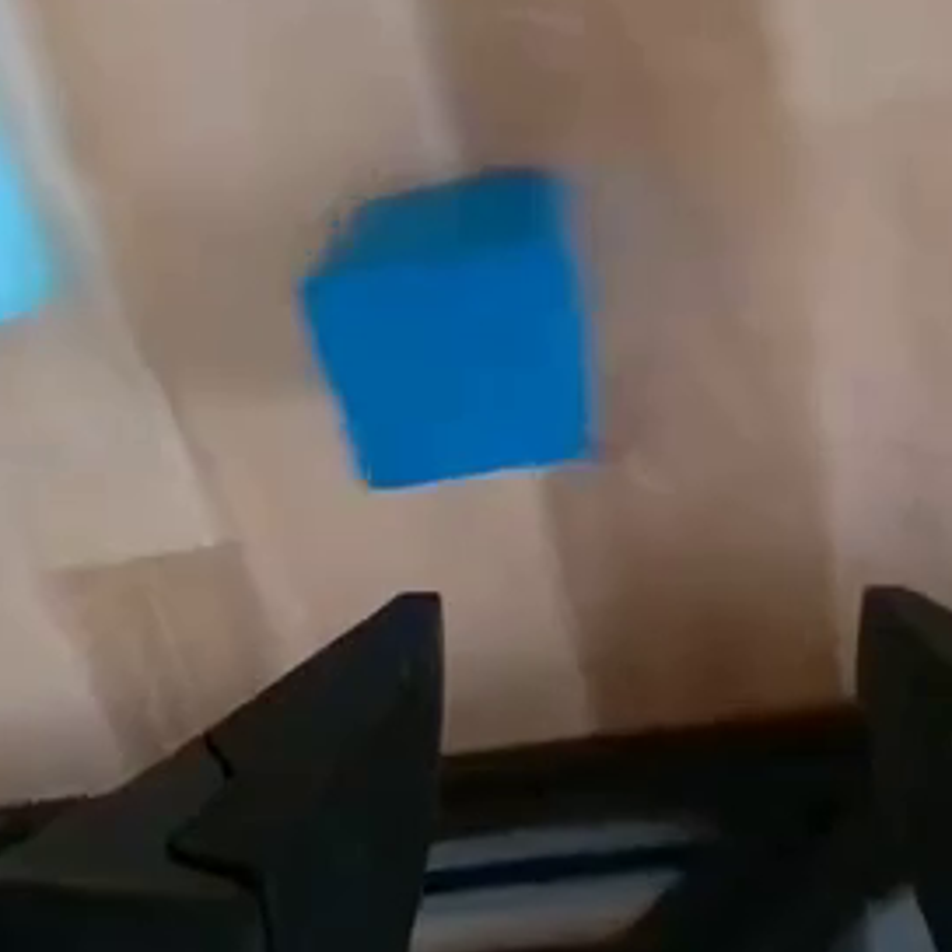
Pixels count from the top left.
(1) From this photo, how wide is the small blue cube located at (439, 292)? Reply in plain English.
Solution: 3.2 cm or so.
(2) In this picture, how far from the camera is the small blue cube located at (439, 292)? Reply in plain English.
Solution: 13.3 cm from the camera.
